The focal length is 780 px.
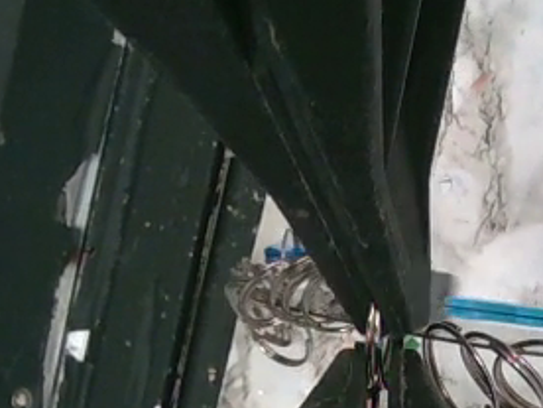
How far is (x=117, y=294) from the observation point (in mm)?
415

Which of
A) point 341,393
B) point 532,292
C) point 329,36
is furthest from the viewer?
point 532,292

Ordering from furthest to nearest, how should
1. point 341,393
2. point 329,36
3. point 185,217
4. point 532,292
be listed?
point 185,217 > point 532,292 > point 341,393 > point 329,36

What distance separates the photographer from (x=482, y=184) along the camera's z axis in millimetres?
352

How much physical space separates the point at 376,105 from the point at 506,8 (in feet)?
0.91

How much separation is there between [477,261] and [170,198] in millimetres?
159

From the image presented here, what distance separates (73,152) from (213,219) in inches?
3.26

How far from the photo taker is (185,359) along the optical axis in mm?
403

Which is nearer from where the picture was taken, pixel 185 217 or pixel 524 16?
pixel 524 16

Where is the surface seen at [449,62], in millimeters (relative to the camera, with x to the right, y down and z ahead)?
(33, -27, 143)

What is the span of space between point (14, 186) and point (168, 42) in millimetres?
355

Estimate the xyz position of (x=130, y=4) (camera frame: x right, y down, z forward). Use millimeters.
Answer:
(-16, -24, 99)

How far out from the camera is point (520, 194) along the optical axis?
34.5 cm

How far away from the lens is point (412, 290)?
0.439 feet

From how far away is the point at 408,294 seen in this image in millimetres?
132

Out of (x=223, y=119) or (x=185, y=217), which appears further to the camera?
(x=185, y=217)

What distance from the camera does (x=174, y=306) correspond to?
405 millimetres

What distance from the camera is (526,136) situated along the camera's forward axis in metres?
0.35

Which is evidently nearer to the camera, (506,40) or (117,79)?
(506,40)

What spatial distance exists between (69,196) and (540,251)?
242 millimetres

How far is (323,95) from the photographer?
10.5 centimetres

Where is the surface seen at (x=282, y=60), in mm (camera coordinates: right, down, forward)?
(2, -18, 103)
